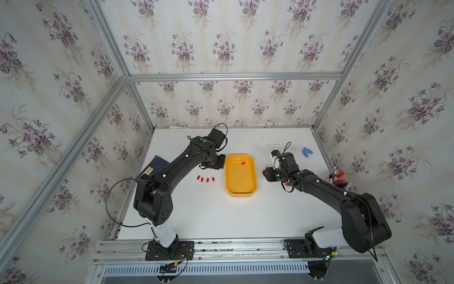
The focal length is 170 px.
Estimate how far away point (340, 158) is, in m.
1.044
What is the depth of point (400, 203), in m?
0.702
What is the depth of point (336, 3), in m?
0.750
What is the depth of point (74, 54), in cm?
64.9
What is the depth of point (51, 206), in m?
0.565
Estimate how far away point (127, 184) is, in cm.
98.1
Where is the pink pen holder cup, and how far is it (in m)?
(340, 179), 0.861 m
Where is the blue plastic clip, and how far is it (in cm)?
(305, 150), 108.4 cm
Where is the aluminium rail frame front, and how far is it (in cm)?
(264, 261), 72.7 cm
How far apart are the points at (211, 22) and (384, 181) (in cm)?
106.1
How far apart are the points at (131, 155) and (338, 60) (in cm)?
127.7
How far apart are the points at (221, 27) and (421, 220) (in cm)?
111.8
